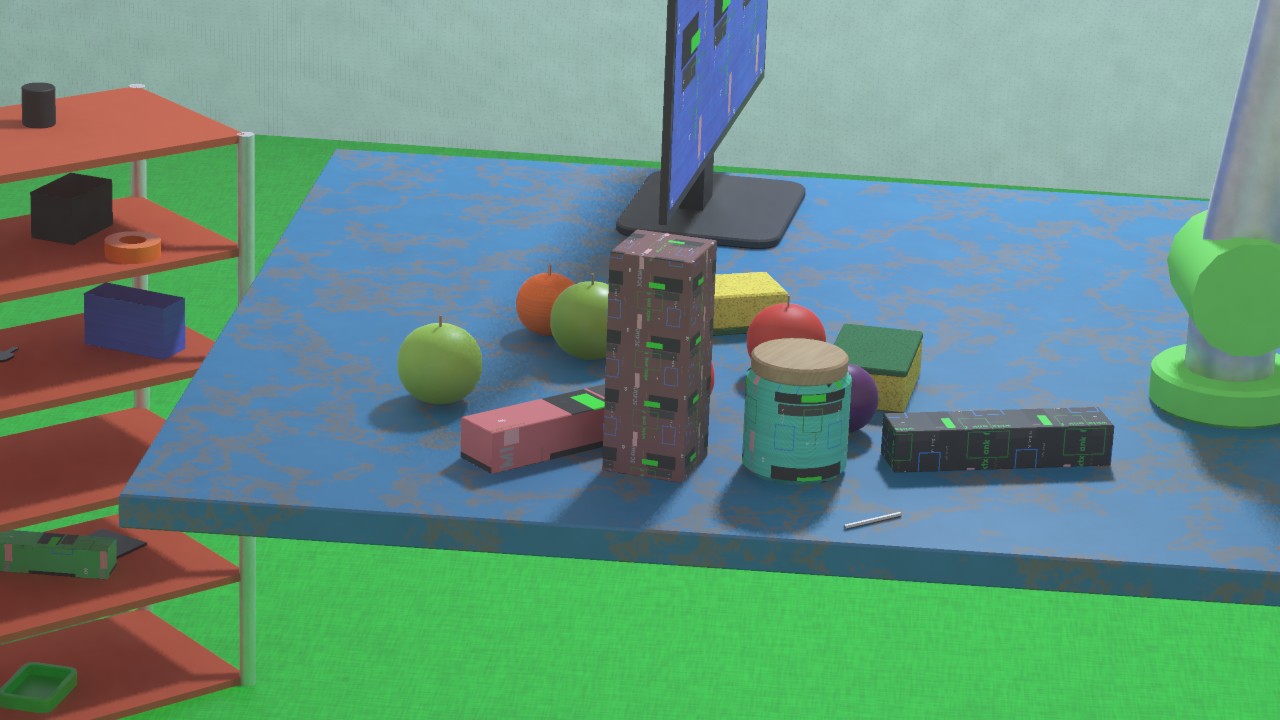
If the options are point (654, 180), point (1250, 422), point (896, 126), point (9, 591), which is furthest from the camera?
point (896, 126)

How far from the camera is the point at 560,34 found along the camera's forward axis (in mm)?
6397

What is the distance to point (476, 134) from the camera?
6481mm

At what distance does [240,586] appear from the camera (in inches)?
164.65

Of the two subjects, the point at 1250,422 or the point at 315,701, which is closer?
the point at 1250,422

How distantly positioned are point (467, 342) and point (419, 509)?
25.0 cm

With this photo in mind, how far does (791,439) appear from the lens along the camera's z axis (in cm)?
281.4

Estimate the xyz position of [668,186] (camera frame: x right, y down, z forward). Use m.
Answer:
(0.027, -0.166, 3.244)

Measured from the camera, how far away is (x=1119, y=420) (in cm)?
300.6

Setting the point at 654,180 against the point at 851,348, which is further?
the point at 654,180

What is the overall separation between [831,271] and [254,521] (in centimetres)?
82.5

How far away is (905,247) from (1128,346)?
13.37 inches

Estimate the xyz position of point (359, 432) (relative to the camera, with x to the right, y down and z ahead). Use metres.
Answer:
(-0.240, 0.062, 2.912)

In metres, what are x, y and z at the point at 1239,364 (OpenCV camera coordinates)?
(0.530, 0.004, 3.003)

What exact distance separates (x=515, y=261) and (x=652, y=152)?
3102mm

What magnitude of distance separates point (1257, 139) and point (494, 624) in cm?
173.7

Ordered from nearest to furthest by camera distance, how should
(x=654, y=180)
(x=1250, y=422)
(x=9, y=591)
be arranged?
(x=1250, y=422), (x=654, y=180), (x=9, y=591)

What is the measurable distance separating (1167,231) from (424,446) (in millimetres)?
1004

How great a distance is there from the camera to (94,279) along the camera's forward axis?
392.0 cm

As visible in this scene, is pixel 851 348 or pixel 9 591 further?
pixel 9 591

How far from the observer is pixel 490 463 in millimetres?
2829

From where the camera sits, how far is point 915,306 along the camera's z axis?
3.28 meters

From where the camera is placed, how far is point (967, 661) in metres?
4.37
